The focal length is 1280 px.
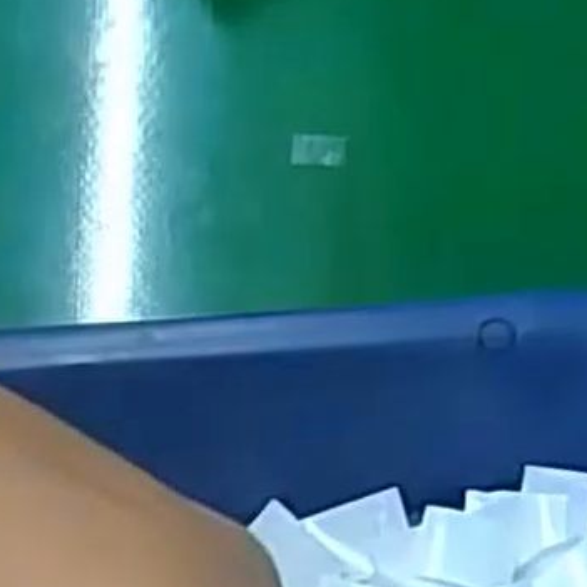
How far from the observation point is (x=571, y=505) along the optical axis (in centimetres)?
24.8

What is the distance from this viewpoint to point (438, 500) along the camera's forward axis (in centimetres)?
24.9

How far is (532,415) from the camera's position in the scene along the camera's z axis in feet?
0.792

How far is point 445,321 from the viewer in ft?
0.777

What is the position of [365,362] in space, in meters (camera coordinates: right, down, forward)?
(0.014, 0.013, 0.240)

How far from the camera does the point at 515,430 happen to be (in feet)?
0.798

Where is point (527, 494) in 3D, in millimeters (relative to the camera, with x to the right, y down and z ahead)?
(46, 40, 248)

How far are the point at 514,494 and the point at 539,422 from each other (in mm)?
17

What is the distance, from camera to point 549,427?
0.795ft

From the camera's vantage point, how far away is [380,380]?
24.1 cm

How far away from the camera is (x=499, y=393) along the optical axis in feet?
0.789

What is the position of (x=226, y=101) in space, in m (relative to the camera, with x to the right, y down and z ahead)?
(-0.031, -0.091, 0.611)

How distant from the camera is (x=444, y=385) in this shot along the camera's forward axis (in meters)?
0.241

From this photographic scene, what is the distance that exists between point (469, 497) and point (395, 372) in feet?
0.100

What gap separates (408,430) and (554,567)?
0.126ft

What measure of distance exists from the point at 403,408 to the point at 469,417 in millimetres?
13

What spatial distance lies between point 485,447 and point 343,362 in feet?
0.109
